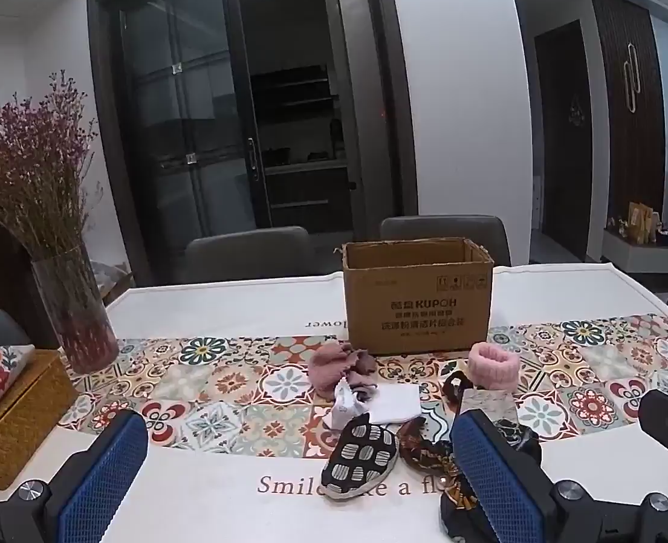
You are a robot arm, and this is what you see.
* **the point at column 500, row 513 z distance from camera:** 7 centimetres
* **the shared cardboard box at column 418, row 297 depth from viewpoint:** 55 centimetres
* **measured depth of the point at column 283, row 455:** 41 centimetres
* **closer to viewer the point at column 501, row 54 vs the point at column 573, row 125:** The point at column 501, row 54
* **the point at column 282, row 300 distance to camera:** 83 centimetres
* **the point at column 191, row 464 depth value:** 40 centimetres
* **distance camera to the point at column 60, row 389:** 48 centimetres
